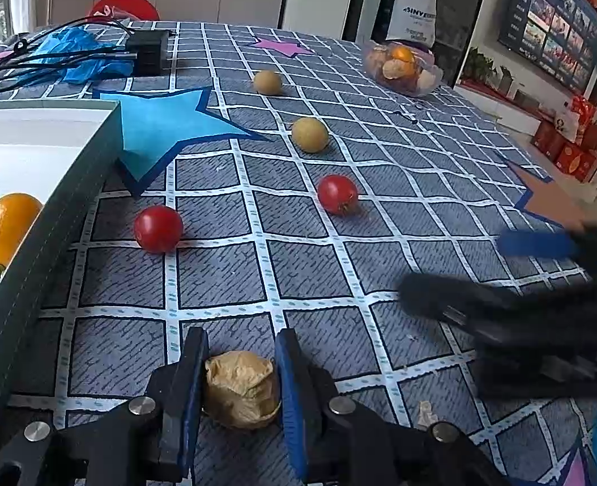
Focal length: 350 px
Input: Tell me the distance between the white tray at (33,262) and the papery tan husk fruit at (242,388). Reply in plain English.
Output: The segment joining the white tray at (33,262) and the papery tan husk fruit at (242,388) has a length of 9.0 centimetres.
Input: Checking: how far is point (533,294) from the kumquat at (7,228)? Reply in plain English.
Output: The actual distance between point (533,294) and the kumquat at (7,228) is close to 19.1 centimetres.
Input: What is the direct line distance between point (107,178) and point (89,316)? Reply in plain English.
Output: The actual distance between point (107,178) and point (89,316) is close to 9.6 centimetres.
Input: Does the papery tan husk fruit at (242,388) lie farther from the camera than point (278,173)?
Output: No
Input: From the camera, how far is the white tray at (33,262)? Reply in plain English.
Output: The image puts the white tray at (33,262) at a depth of 10.2 centimetres.
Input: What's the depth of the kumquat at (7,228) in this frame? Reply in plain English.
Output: The distance from the camera to the kumquat at (7,228) is 9.9 centimetres.
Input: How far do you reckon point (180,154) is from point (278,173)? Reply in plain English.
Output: Point (180,154) and point (278,173) sit about 6.4 centimetres from each other.
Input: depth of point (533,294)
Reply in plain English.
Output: The depth of point (533,294) is 9.6 centimetres.
